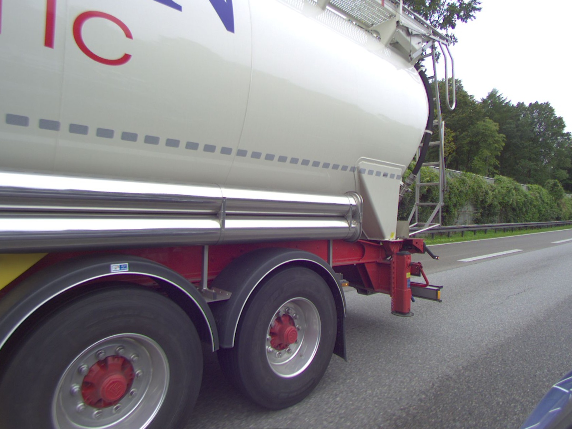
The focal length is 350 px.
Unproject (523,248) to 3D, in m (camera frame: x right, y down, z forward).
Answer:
(9.98, 1.38, 15.15)

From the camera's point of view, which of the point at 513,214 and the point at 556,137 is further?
the point at 556,137

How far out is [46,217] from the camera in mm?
3101

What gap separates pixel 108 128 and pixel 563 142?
87.9 metres

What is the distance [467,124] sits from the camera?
175ft

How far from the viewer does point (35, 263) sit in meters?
2.02

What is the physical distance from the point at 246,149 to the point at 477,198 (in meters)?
29.5

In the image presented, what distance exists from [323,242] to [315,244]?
0.08m

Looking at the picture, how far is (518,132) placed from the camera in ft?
223

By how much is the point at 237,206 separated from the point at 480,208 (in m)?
30.5

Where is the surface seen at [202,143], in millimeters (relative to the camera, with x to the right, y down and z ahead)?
(-536, -433, 2253)

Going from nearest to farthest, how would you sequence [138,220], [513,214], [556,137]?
1. [138,220]
2. [513,214]
3. [556,137]

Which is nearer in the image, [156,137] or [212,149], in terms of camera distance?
[156,137]

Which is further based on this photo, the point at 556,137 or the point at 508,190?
the point at 556,137

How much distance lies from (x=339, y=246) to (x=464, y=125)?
5747cm

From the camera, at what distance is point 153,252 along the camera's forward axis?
382 cm

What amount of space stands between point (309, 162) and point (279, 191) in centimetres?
35

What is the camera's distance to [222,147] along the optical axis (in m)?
2.36

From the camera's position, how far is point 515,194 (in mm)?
30653

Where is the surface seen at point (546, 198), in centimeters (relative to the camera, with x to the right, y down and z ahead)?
(2789, -162, 3853)

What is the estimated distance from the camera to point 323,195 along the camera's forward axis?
3401mm

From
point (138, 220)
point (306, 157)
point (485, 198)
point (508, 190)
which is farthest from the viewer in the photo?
point (508, 190)

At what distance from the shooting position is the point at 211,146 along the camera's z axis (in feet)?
7.55
